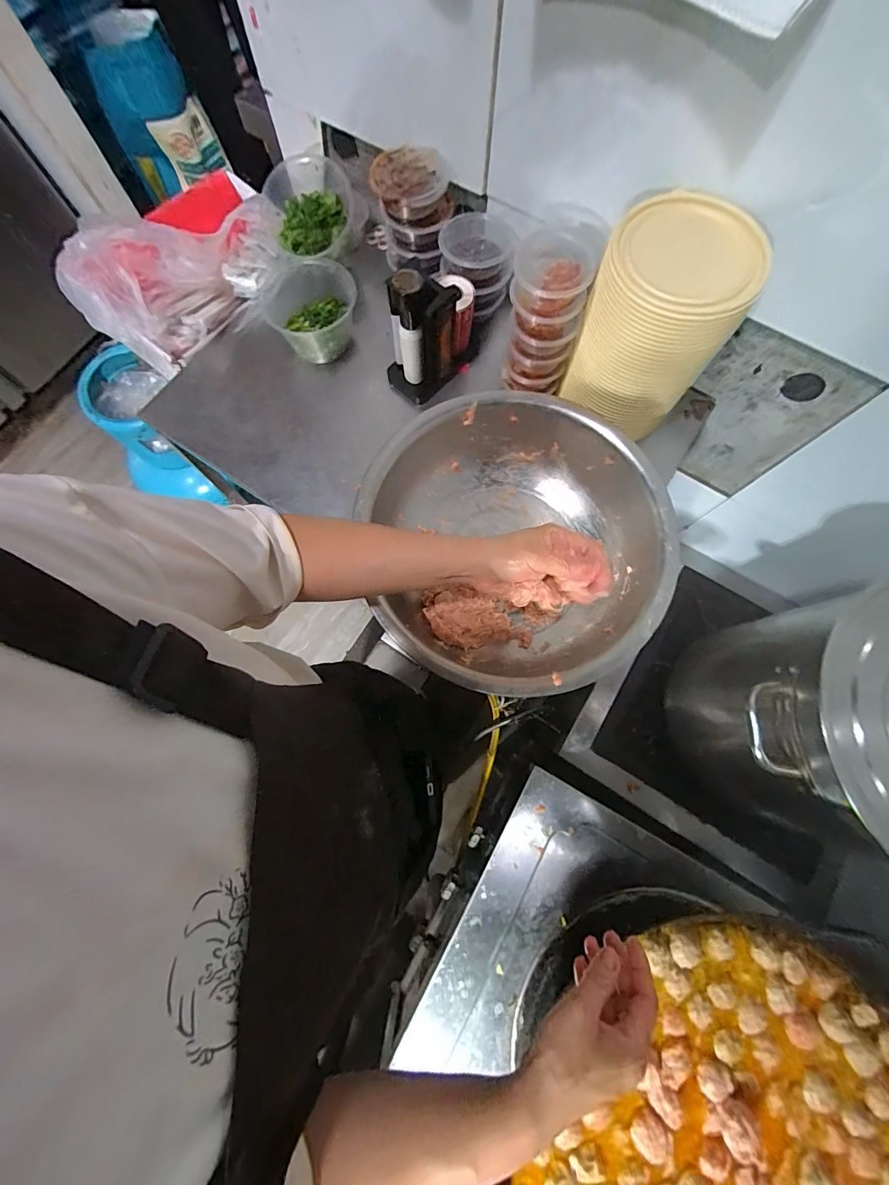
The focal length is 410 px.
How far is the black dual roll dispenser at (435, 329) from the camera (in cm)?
58.6
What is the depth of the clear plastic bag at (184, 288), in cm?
67.9
